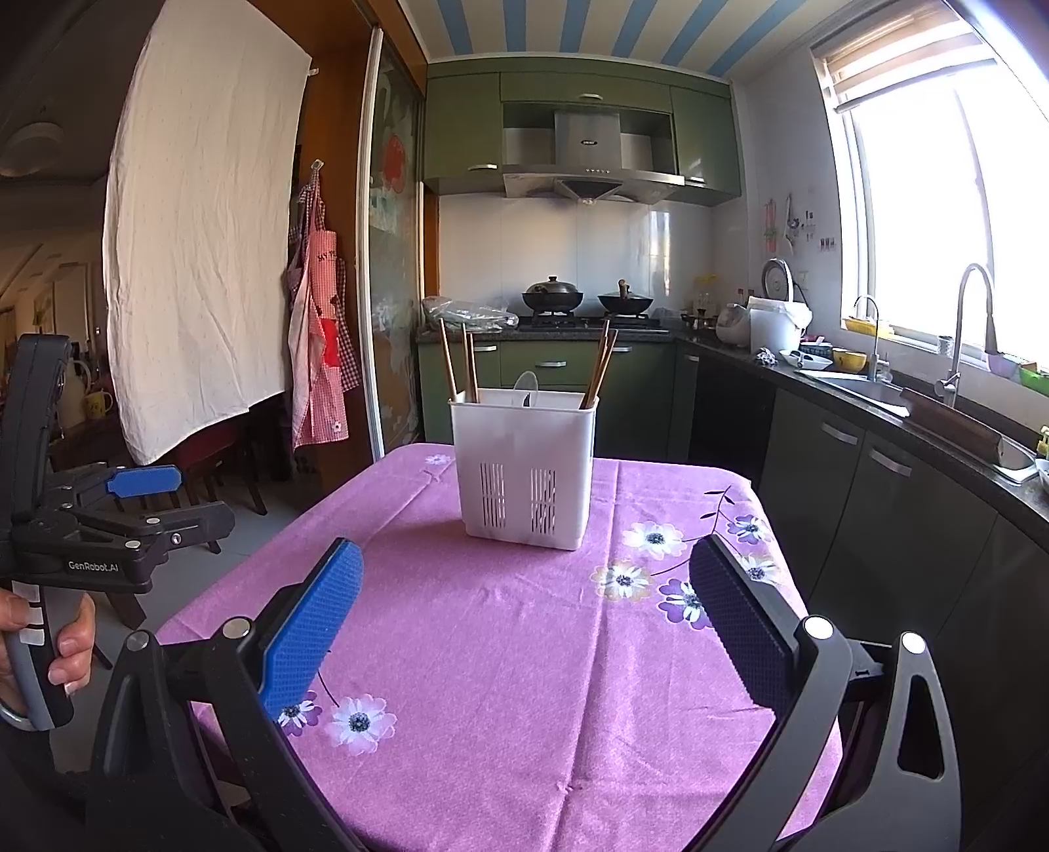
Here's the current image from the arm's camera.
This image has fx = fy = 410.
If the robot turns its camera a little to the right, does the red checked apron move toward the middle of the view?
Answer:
no
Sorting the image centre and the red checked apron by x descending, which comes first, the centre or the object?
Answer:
the centre
